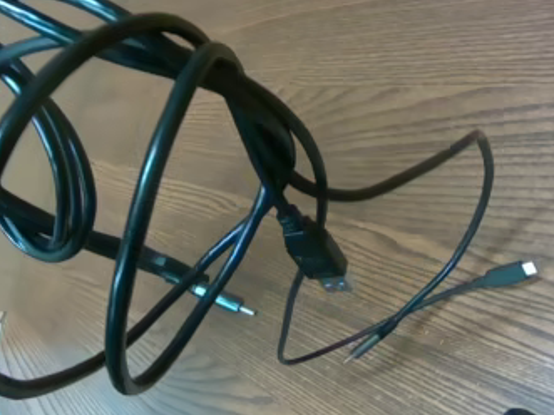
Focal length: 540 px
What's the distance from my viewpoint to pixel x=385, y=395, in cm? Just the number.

38.5

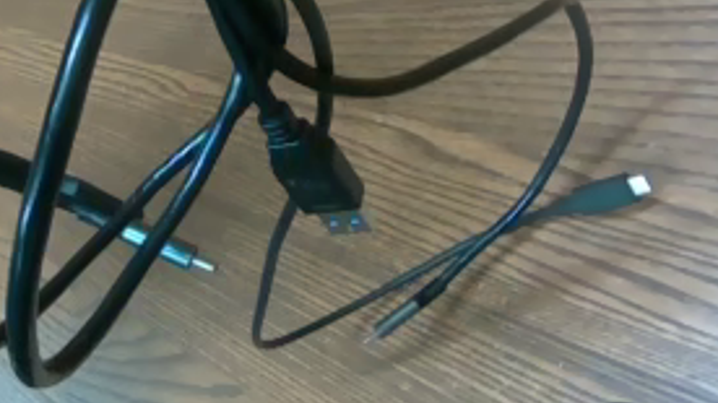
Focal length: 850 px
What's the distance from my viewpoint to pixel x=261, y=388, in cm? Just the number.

45.6

